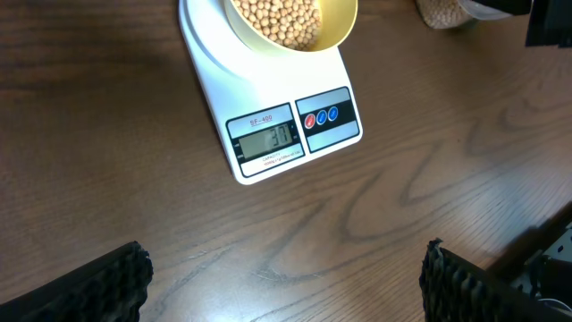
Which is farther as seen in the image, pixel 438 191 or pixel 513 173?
pixel 513 173

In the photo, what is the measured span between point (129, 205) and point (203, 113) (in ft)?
0.339

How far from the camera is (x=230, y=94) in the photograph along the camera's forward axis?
26.3 cm

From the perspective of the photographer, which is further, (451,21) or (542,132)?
(542,132)

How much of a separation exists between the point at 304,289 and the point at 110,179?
0.208 m

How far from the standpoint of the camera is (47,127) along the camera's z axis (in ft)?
0.744

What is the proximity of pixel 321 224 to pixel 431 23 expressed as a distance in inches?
12.50

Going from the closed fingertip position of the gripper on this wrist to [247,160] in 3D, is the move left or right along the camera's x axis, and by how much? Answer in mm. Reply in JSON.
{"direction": "left", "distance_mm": 37}

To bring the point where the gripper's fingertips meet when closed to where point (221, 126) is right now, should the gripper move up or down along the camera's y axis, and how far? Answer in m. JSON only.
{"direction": "up", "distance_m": 0.064}

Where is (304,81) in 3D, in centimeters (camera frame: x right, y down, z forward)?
(1.6, -8.0, 29.3)

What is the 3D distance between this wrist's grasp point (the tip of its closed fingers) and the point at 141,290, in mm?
49

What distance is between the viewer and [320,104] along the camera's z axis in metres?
0.301

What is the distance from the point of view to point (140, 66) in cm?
25.8

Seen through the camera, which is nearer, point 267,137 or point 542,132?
point 267,137

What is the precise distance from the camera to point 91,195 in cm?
23.3

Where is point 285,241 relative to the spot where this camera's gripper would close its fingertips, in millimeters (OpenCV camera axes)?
(-2, 47, 197)

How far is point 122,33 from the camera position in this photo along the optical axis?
255mm

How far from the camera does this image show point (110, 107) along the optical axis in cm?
24.5

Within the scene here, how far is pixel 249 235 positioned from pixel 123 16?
0.754 ft

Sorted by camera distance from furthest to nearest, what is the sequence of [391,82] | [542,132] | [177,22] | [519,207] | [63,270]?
[542,132] > [519,207] > [391,82] > [177,22] > [63,270]

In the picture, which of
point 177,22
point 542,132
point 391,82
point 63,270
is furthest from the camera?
point 542,132

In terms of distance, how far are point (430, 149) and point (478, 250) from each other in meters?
0.158

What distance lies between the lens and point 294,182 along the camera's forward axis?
11.93 inches

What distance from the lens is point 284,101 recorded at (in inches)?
11.18

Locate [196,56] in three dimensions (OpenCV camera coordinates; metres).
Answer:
(-0.082, -0.092, 0.256)

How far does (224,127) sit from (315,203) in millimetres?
124

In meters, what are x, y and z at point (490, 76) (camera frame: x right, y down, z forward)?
(0.316, -0.132, 0.450)
